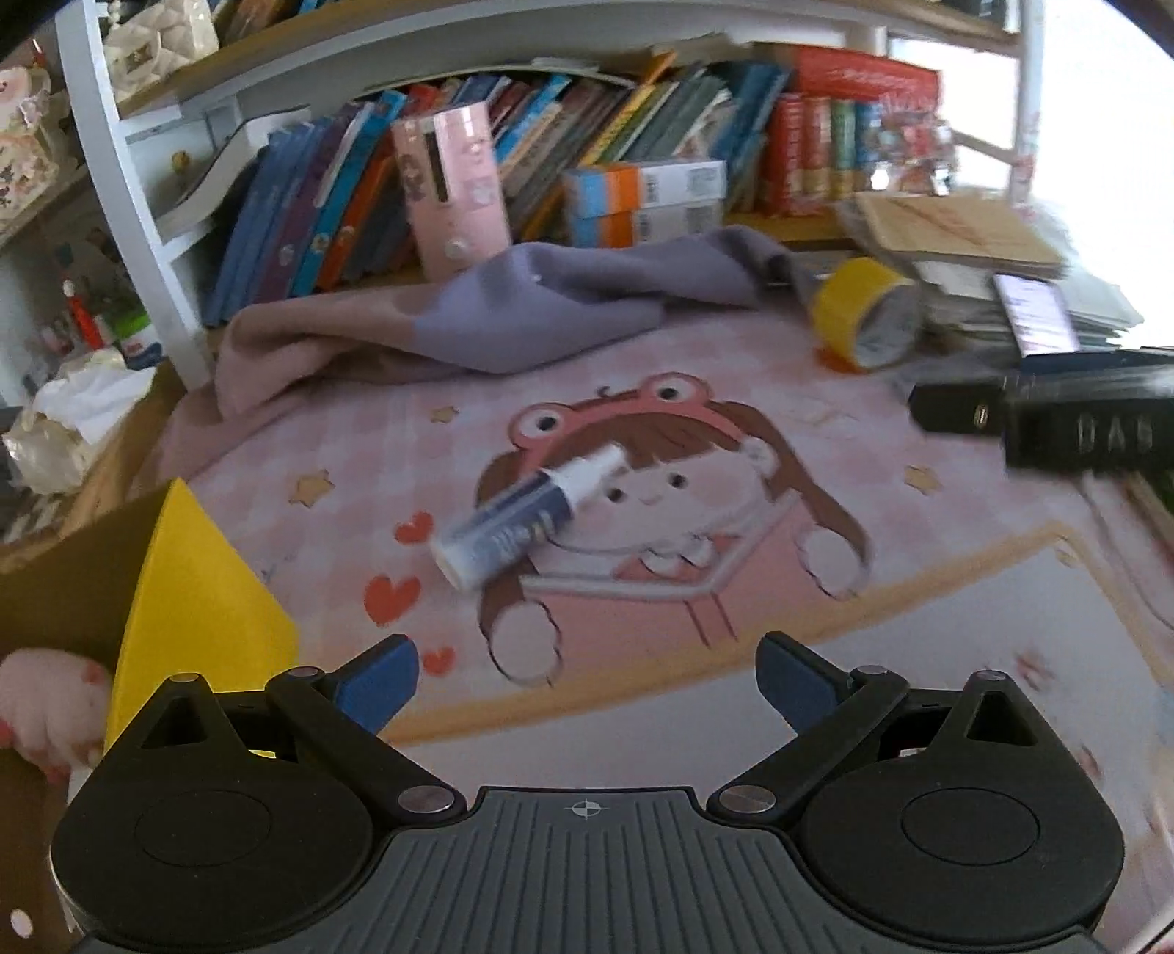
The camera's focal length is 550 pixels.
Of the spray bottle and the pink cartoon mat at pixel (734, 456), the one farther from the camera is the pink cartoon mat.
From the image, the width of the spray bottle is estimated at 3.2 cm.
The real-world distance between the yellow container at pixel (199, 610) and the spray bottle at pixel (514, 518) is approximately 15.5 cm.
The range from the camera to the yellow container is 17.4 cm.
